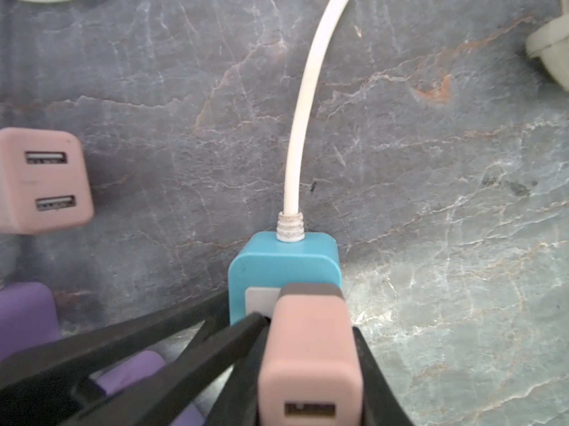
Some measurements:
- How long would a straight line from the point at (345,272) to the pink plug at (310,350) be? Roughly is fine. Say it as you would aloud.
- eight centimetres
- Tell me how far into the scene the point at (528,16) sits, measured from the camera. Roughly is fine. Say it as you would aloud.
- ten centimetres
- Would you say the point at (266,234) or the pink plug at (310,350) is farther from the camera?
- the point at (266,234)
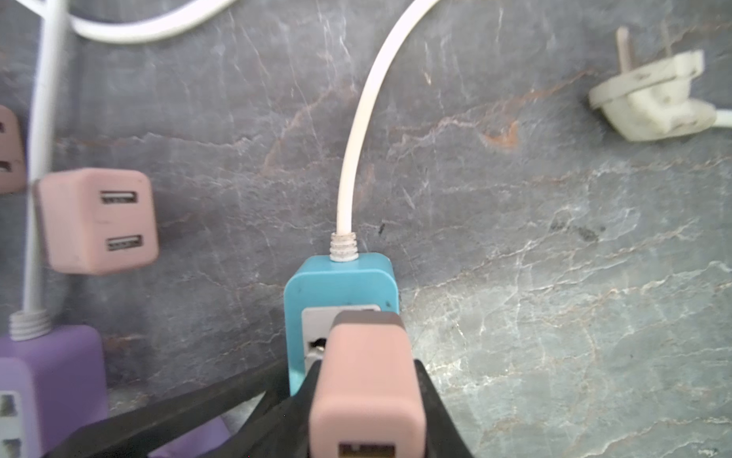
- How long would a straight line from the white plug at (654,102) to the teal socket strip at (338,287) be? Roughly is fine. Say it as you would aloud.
- fifteen centimetres
- Tell me how far into the scene the point at (132,14) sits, measured from the camera. Roughly is fine. Say it as you would aloud.
- thirteen centimetres
- Would you say the point at (66,132) or the teal socket strip at (338,287) is farther from the camera?
- the point at (66,132)
